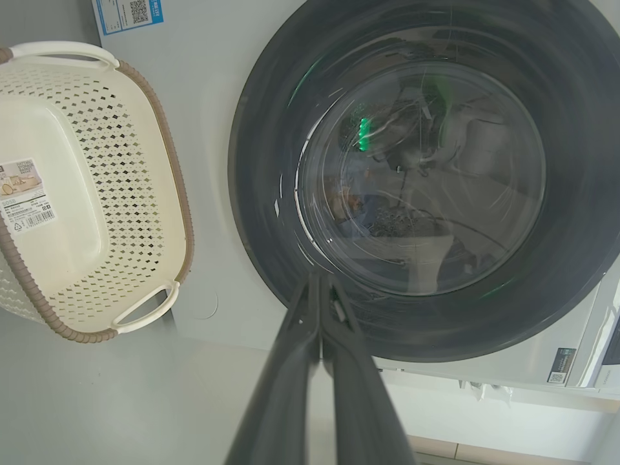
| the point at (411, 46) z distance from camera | 36 cm |
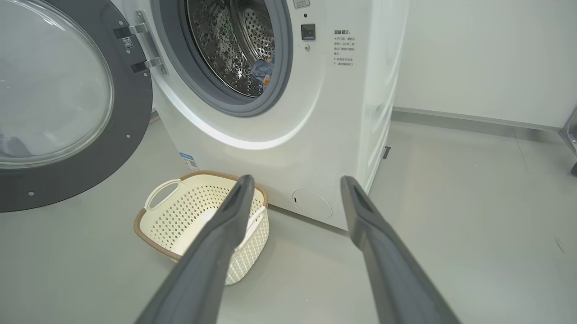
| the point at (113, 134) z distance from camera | 48 cm |
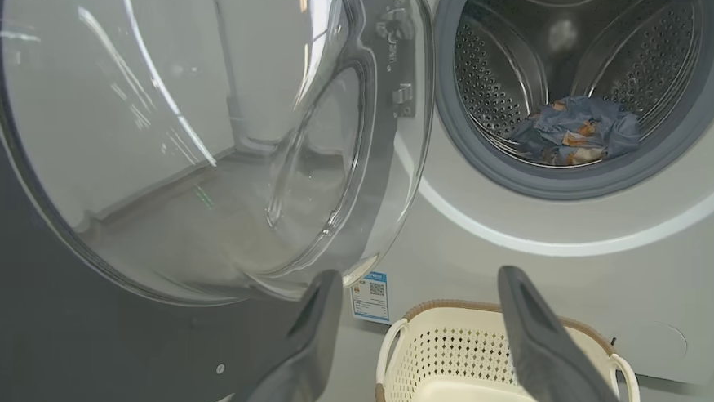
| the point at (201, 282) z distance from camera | 26 cm |
